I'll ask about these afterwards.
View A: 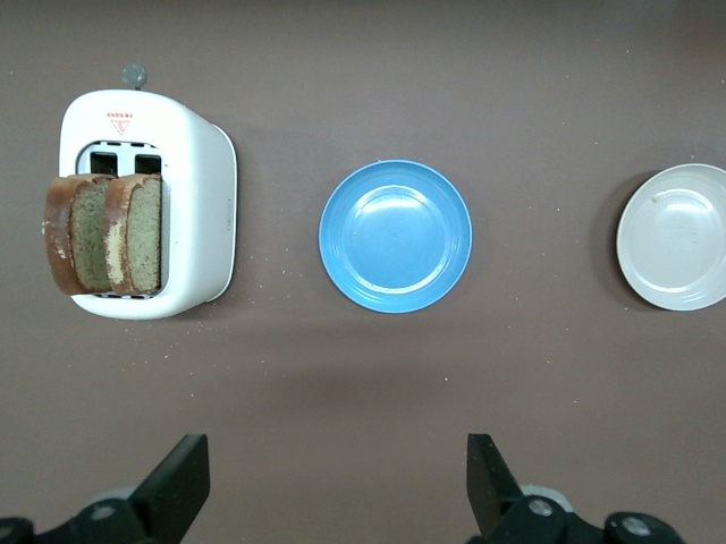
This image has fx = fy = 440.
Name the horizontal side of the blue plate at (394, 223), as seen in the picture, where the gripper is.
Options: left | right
left
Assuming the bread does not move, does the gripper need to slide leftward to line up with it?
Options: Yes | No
Yes
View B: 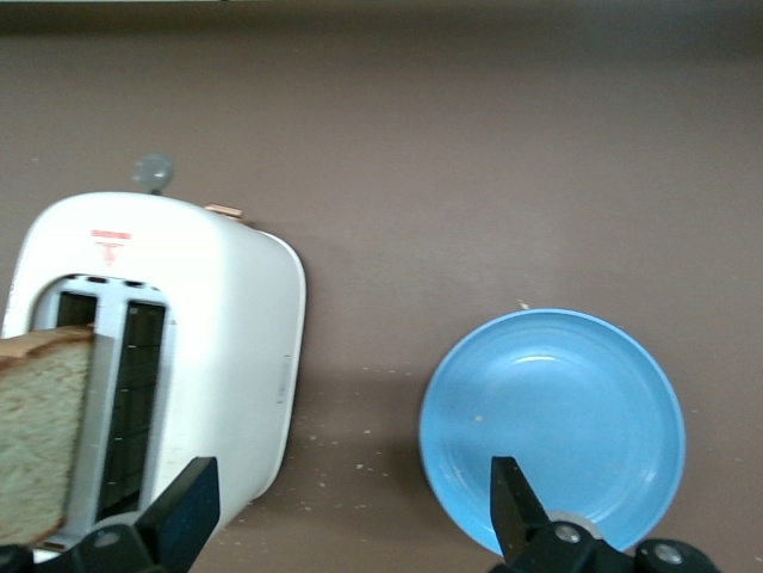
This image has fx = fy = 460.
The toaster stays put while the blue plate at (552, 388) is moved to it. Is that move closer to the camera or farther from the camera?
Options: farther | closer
closer
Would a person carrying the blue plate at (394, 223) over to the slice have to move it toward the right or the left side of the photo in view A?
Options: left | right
left
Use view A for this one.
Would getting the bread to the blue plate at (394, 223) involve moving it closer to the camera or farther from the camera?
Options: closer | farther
farther
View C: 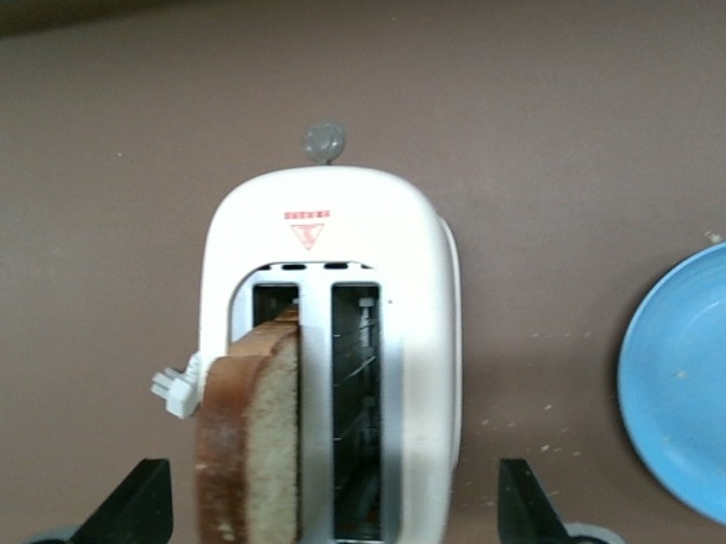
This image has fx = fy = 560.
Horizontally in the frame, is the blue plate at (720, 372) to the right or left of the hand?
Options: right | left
right
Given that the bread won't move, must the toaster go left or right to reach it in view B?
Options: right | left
left
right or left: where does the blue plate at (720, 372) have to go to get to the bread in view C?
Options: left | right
left
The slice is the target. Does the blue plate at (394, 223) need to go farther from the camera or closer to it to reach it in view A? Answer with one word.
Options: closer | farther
closer
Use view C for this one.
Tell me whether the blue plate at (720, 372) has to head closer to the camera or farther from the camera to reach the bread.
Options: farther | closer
closer
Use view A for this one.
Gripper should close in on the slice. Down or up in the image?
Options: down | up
up
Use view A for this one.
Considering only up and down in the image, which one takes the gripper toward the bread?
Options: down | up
up
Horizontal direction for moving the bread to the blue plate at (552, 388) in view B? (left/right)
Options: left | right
right
